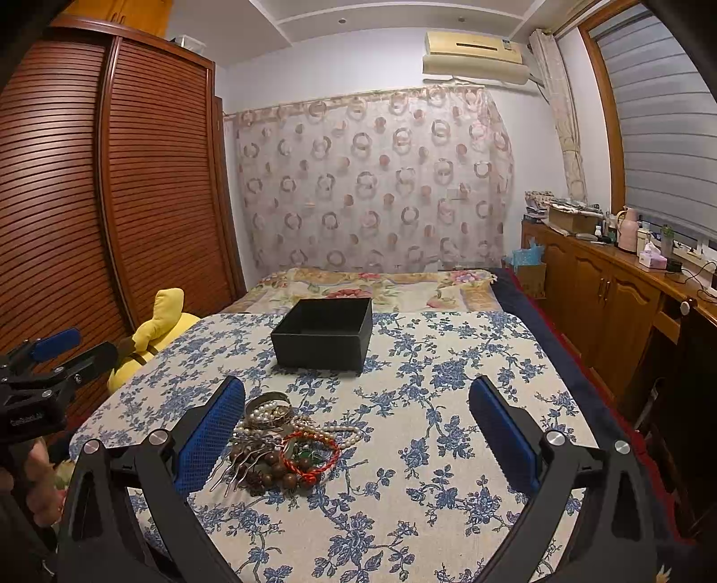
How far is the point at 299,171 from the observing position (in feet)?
6.815

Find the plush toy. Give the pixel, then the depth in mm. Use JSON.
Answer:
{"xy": [154, 332], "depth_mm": 620}

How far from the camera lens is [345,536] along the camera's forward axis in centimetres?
16.3

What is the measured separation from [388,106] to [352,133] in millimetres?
380

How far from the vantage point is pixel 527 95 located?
1503mm

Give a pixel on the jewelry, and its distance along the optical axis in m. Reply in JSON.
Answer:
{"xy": [286, 444], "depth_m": 0.247}

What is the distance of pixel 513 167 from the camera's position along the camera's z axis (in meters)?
1.803

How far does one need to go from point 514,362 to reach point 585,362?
1.380m

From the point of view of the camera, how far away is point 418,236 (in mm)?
2169

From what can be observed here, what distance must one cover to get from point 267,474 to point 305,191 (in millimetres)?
2234

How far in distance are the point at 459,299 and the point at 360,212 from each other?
1.267 m

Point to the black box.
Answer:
[324,334]

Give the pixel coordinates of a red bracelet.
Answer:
(310,453)

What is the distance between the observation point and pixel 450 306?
3.848 ft

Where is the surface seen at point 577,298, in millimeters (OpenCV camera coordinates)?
(1299, -28, 1240)

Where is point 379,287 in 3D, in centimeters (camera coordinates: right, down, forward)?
(11.9, -7.8, 143.6)

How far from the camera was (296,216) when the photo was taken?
2.230 meters

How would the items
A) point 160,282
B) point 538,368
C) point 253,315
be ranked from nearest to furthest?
point 538,368 < point 253,315 < point 160,282

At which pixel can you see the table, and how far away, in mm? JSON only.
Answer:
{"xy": [448, 403], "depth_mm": 298}

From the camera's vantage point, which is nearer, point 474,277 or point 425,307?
point 425,307

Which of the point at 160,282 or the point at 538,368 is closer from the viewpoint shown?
the point at 538,368

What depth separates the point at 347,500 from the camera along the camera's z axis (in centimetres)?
19.7
